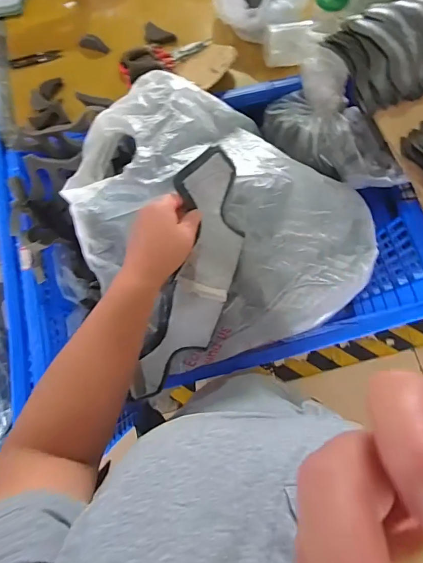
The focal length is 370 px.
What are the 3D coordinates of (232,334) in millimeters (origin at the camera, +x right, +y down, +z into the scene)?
(29, 70, 516)

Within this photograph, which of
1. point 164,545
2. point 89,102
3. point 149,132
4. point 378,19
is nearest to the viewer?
point 164,545

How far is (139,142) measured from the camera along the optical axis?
1.565ft

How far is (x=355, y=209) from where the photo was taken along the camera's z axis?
57.2 centimetres

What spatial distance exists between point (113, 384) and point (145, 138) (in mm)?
307

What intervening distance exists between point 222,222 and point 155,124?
0.160 meters

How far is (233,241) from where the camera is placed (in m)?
0.486

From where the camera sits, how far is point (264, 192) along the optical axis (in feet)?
1.635

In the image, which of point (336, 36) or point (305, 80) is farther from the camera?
point (305, 80)

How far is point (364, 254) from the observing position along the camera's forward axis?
55.6 centimetres

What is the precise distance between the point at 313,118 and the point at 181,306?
0.388 metres

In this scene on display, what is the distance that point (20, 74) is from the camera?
69.7cm

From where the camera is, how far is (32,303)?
0.607 metres

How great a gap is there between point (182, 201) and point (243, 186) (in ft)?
0.292

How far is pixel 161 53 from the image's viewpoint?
0.681 m

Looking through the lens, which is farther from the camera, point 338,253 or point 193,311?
point 338,253

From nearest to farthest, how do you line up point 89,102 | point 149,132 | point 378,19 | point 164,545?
1. point 164,545
2. point 149,132
3. point 378,19
4. point 89,102

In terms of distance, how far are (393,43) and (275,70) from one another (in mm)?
232

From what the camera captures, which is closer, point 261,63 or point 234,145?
point 234,145

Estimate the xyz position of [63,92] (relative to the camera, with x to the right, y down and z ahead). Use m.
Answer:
(-0.281, -0.360, 0.677)

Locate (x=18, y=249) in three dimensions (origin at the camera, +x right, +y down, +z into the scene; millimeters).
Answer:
(-328, -56, 631)

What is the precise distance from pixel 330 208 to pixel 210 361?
0.926 feet

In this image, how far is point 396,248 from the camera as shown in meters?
0.689
